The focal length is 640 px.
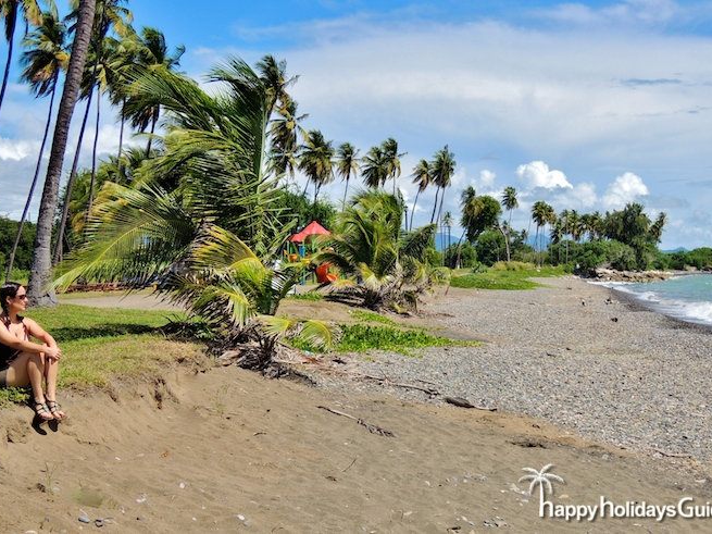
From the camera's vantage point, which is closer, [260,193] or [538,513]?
[538,513]

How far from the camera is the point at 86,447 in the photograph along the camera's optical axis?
5.52 m

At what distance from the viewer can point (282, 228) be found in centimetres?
1155

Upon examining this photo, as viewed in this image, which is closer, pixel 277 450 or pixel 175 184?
pixel 277 450

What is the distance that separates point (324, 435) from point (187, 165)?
214 inches

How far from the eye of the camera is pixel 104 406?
629 cm

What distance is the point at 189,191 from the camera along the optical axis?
10774mm

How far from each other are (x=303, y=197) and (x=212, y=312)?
48.0 m

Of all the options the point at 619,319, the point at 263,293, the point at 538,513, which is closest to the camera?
the point at 538,513

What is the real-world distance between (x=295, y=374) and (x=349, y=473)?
11.6 feet

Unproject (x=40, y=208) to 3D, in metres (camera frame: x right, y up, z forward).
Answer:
(-6.55, 1.22, 13.31)

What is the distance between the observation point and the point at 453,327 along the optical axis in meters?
21.1

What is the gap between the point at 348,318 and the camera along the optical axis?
67.0 feet

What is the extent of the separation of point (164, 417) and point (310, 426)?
174 cm

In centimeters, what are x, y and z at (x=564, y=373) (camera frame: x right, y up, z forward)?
(428, -219, 1297)

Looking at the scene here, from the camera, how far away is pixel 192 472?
5.71 metres

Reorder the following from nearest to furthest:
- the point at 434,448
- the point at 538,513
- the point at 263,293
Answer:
the point at 538,513
the point at 434,448
the point at 263,293

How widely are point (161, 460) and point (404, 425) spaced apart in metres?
3.48

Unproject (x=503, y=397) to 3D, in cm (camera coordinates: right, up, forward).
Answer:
(247, -218, 1057)

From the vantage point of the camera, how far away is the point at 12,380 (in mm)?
5533

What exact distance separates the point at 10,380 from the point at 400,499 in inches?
143

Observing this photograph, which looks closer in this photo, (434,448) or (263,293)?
(434,448)

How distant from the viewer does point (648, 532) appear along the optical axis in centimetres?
592
